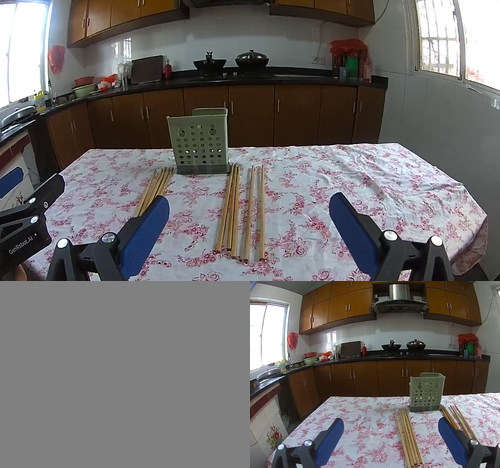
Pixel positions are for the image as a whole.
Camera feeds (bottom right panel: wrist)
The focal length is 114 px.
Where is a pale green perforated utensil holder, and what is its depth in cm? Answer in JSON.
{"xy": [426, 392], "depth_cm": 40.0}
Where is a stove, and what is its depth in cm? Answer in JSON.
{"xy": [404, 353], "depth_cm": 165.3}
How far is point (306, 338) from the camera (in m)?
1.816
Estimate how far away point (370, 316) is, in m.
1.573
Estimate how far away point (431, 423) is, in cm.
35.1
